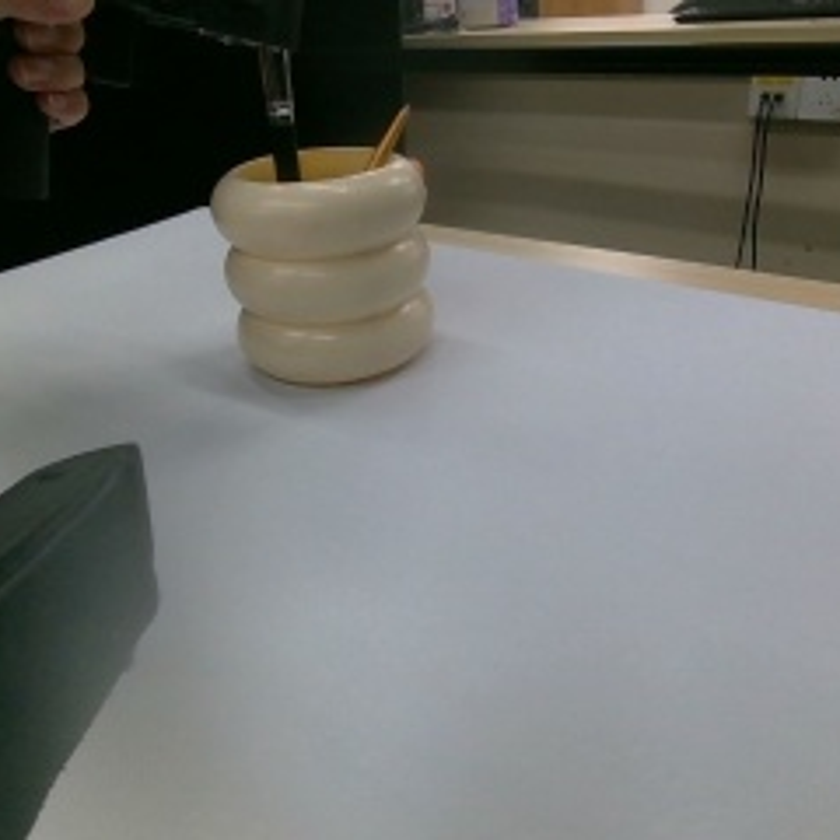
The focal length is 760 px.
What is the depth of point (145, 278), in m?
0.548
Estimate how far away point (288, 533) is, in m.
0.277
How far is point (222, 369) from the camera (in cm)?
40.2
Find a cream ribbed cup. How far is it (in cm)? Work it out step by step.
Pixel: (330, 253)
Edges: (228, 284), (427, 248)
Span in the image = √((427 − 228)² + (284 − 248)²) = 202 px
Physical span ≈ 9.7 cm
Distance from the camera = focal length × physical span ÷ span in the image = 760 × 9.7 ÷ 202 = 36.5 cm
